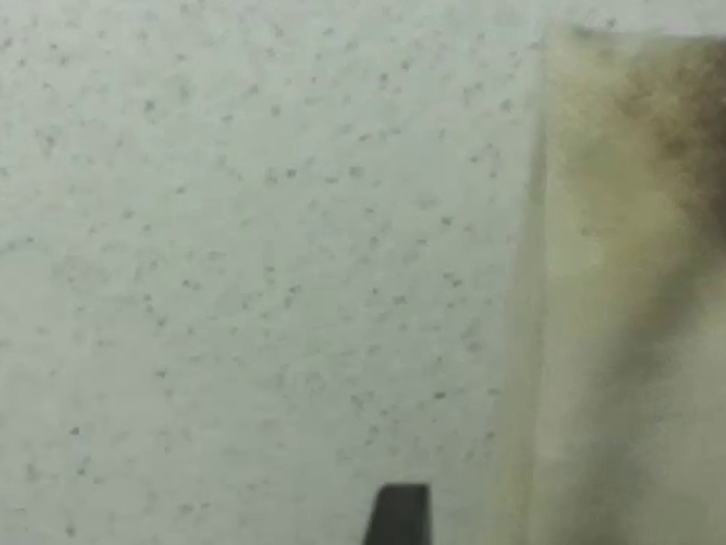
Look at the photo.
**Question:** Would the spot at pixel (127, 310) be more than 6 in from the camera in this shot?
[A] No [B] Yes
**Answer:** [B] Yes

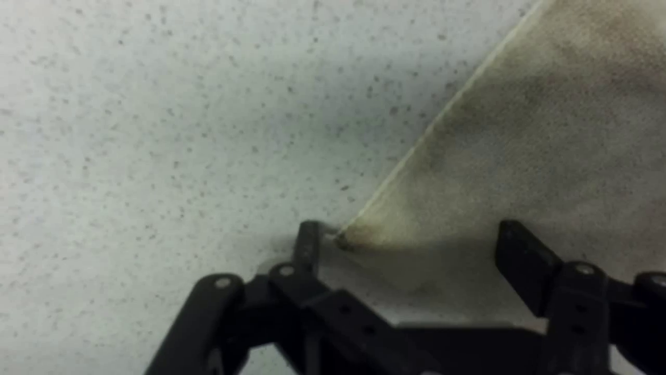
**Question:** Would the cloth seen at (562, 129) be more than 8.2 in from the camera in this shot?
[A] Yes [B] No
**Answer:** [B] No

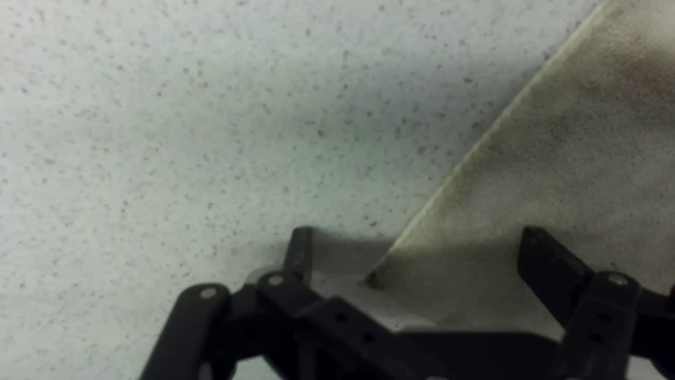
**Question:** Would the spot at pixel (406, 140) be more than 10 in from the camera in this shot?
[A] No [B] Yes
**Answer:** [A] No

